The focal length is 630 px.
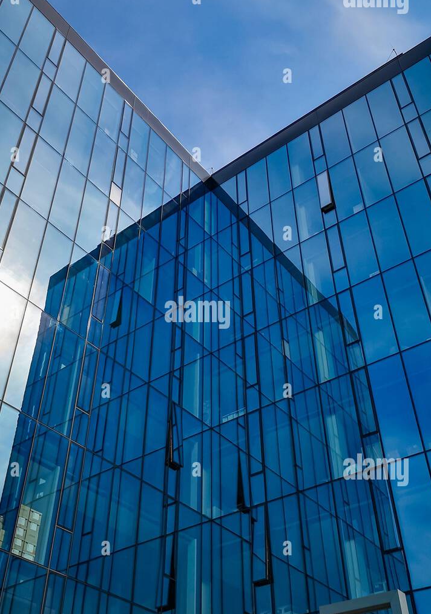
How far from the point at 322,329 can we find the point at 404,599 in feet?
44.9

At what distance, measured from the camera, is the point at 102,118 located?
2602 cm

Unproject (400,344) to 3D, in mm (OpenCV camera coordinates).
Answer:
(5891, 1195, 20219)

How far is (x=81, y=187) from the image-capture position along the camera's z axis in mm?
23029

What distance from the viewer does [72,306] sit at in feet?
68.6

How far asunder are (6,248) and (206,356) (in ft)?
30.4

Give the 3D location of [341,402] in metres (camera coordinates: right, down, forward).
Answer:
(4.15, 3.16, 20.69)

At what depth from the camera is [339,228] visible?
79.8 ft

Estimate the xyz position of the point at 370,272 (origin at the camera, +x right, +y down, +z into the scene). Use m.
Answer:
(5.43, -1.21, 22.40)

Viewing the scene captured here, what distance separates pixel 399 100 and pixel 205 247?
32.6 ft

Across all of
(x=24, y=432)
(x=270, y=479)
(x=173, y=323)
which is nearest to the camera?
(x=24, y=432)

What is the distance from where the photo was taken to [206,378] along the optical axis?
79.1ft

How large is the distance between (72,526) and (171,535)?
331 centimetres

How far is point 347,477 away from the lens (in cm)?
1921

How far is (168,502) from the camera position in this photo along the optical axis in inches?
814

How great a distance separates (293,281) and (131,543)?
1144 centimetres

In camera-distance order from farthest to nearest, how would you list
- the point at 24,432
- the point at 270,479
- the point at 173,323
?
the point at 173,323 → the point at 270,479 → the point at 24,432

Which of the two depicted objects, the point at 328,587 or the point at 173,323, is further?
the point at 173,323

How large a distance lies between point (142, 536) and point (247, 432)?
5.07 m

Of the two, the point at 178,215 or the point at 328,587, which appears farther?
the point at 178,215

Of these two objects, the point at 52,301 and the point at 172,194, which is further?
the point at 172,194

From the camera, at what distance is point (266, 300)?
2515cm

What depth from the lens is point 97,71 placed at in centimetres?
2698
